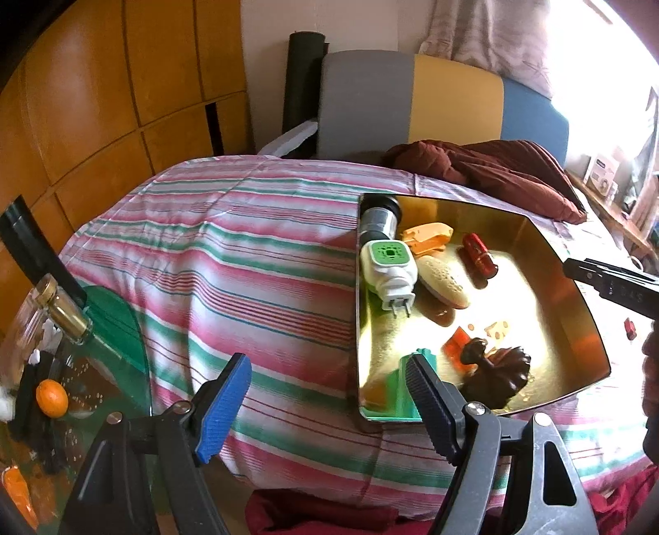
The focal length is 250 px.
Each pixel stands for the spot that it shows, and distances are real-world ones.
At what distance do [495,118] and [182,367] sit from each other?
3.845ft

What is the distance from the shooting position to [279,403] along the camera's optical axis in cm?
19.0

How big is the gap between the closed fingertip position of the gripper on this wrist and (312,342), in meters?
0.102

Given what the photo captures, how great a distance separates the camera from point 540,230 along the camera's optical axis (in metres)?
0.368

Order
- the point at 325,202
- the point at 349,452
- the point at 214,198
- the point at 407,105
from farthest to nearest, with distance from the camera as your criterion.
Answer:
1. the point at 407,105
2. the point at 214,198
3. the point at 325,202
4. the point at 349,452

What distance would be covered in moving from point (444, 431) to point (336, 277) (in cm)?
22.9

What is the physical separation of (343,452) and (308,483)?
3.8cm

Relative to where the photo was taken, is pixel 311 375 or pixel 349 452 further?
pixel 311 375

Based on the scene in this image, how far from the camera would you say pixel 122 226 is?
1.326ft

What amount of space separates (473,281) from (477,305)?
0.038m

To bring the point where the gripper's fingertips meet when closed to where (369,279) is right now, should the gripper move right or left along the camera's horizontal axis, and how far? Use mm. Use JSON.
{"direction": "right", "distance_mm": 39}

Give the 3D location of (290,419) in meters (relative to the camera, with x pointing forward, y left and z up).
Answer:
(0.181, 0.029, -0.106)

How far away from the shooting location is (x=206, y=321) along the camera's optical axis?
24.3cm

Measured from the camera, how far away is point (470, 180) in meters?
0.450

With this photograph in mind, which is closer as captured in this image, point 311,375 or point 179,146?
point 311,375

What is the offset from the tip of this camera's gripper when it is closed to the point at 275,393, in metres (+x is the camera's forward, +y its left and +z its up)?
(0.066, 0.043, -0.054)

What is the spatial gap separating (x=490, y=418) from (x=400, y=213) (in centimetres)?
27.7

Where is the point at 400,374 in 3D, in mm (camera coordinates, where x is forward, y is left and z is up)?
(176, -55, -65)

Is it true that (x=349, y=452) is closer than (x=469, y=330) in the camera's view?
Yes

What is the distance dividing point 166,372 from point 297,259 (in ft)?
0.659

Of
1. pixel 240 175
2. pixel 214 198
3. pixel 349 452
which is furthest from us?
pixel 240 175

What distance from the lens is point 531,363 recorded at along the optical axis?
0.195m

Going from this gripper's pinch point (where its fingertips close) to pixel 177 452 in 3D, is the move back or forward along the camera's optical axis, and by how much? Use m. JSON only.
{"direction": "back", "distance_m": 0.081}

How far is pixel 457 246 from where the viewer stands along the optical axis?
31.6cm

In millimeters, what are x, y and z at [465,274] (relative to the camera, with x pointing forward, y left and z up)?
(281, -171, 16)

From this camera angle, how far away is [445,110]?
0.713 meters

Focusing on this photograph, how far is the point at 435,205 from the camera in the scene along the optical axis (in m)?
0.312
